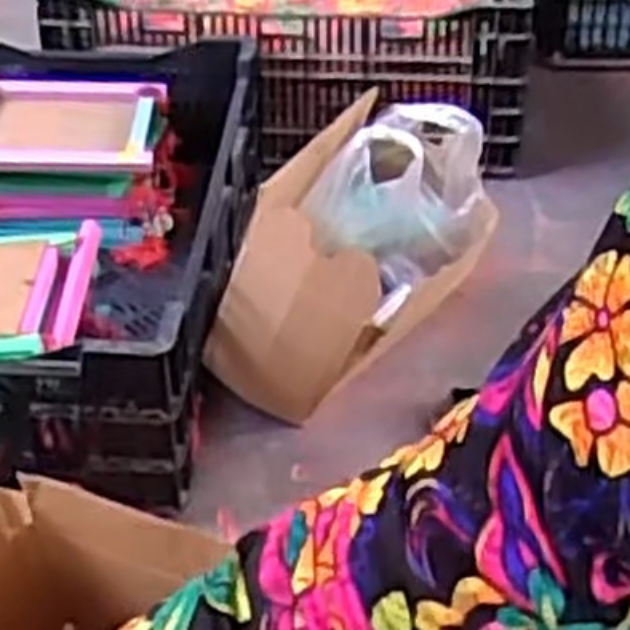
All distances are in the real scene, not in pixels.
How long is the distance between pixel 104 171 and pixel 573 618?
3.716ft

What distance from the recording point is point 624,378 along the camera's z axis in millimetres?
257

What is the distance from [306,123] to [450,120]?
1.646ft

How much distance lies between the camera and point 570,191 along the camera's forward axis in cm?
156.0

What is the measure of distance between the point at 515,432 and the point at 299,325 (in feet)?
2.690

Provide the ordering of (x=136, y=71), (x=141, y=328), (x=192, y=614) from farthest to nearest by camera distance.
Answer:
(x=136, y=71) → (x=141, y=328) → (x=192, y=614)

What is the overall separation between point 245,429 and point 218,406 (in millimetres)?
39

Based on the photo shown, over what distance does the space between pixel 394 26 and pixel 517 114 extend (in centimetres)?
19.5

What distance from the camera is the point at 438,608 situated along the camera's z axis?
12.61 inches

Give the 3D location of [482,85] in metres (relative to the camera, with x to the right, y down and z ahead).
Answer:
(0.208, -0.285, 1.485)

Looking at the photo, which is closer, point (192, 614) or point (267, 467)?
point (192, 614)

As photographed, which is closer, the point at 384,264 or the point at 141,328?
the point at 384,264

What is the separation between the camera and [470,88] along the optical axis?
1485 millimetres

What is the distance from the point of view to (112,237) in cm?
138.6

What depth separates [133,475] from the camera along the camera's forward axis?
1.050 m

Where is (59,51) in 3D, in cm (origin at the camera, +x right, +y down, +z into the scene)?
(-31.8, -32.7, 149.7)

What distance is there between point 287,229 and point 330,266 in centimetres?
5.4

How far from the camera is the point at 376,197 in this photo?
3.753 feet

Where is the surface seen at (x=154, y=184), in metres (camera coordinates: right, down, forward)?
(-0.184, -0.150, 1.395)

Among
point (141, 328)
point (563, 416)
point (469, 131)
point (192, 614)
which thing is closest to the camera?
point (563, 416)

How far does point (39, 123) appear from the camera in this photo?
147.0 cm

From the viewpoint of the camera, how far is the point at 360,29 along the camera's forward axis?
145.7 cm

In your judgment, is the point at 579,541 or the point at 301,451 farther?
the point at 301,451
